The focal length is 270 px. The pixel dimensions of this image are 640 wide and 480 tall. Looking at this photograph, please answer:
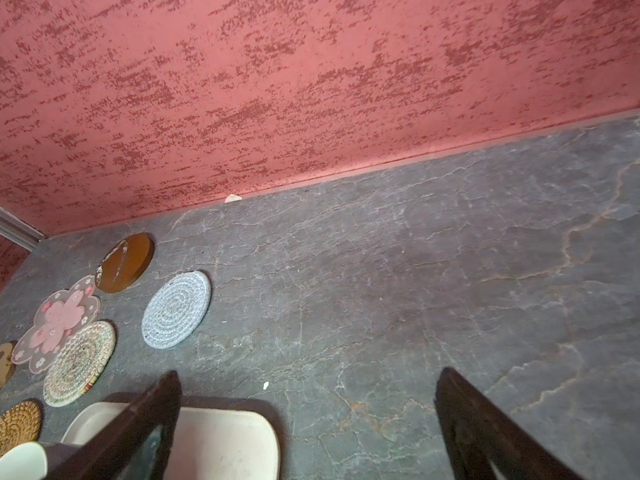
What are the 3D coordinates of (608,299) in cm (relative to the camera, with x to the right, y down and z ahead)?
(24.7, 4.8, 24.8)

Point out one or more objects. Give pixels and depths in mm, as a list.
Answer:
- grey marbled bench (466, 270): 294 mm

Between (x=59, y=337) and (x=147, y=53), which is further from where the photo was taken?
(x=59, y=337)

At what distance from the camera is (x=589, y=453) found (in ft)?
0.662

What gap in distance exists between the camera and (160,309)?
0.377 meters

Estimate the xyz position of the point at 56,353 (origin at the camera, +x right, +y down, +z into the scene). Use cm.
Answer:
(-40.3, 16.2, 39.3)

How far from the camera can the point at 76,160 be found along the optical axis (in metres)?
0.459

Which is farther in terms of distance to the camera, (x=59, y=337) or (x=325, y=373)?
(x=59, y=337)

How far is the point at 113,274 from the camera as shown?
448mm

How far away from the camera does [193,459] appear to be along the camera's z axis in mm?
260

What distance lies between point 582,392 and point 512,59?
328 millimetres

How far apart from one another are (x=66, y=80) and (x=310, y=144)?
13.85 inches

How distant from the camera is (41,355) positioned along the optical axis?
39.8 centimetres

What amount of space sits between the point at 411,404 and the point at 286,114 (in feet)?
1.171

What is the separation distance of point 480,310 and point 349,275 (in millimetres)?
134

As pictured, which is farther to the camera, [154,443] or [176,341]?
[176,341]

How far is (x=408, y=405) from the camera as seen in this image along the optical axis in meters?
0.244

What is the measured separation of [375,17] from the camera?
29.4 centimetres
